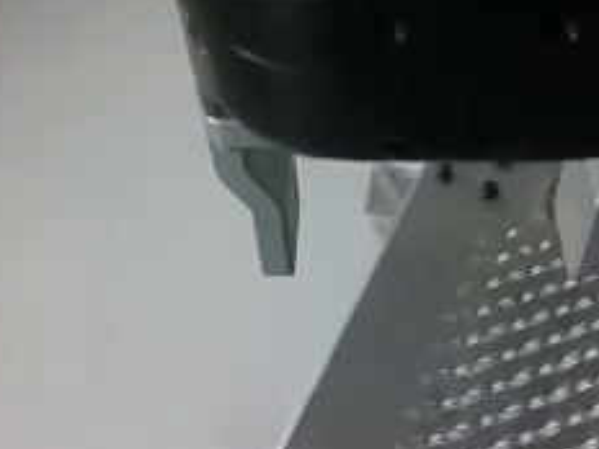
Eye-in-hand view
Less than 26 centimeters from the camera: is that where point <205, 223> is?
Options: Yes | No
No
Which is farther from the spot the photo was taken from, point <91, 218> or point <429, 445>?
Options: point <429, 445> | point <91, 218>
point <91, 218>
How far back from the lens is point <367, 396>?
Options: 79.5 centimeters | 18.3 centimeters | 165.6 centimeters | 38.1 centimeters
38.1 centimeters
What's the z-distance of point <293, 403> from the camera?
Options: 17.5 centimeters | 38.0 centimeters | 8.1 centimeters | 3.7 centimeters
38.0 centimeters
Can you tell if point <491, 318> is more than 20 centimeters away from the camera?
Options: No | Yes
Yes
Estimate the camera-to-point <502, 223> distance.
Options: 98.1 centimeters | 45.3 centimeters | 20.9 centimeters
45.3 centimeters
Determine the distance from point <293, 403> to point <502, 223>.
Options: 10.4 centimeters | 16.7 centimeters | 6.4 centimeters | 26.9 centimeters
16.7 centimeters
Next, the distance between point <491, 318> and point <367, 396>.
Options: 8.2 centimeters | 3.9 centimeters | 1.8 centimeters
8.2 centimeters
